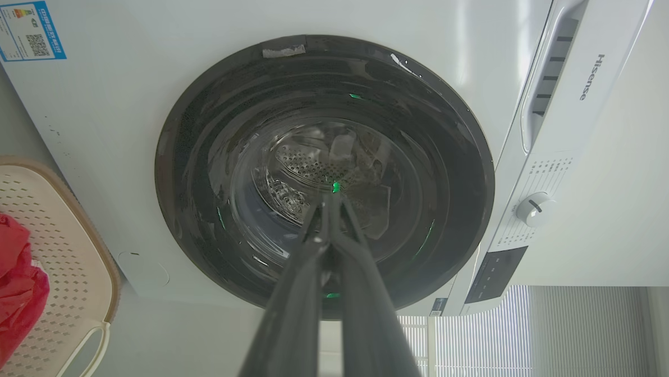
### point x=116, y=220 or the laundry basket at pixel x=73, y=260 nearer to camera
laundry basket at pixel x=73, y=260

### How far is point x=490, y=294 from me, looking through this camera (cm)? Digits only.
60.3

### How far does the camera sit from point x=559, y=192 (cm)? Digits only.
44.7

